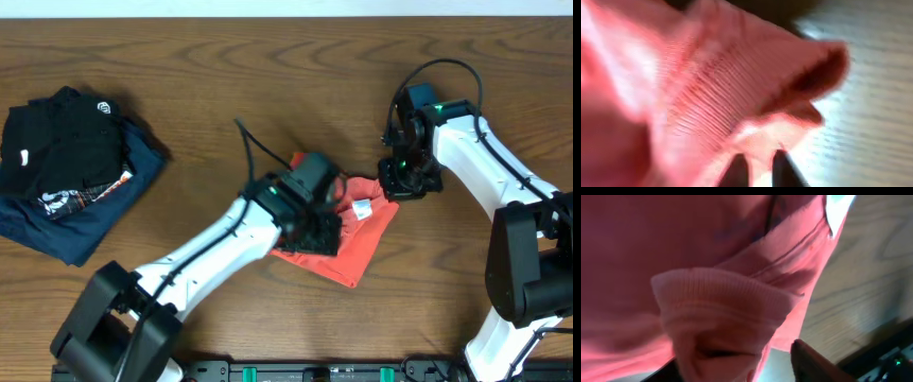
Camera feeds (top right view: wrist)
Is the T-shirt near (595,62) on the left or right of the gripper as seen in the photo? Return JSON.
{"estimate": "left"}
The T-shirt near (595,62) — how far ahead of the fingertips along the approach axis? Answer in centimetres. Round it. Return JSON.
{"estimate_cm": 3}
